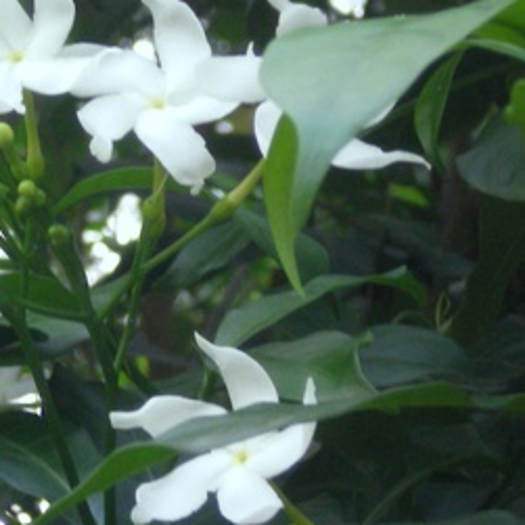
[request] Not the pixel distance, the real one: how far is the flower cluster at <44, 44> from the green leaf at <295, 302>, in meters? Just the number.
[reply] 0.082
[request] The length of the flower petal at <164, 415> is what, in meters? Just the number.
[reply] 0.021
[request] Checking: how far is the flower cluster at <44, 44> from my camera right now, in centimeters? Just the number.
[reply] 47.3
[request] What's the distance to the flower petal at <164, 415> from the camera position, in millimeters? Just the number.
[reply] 447
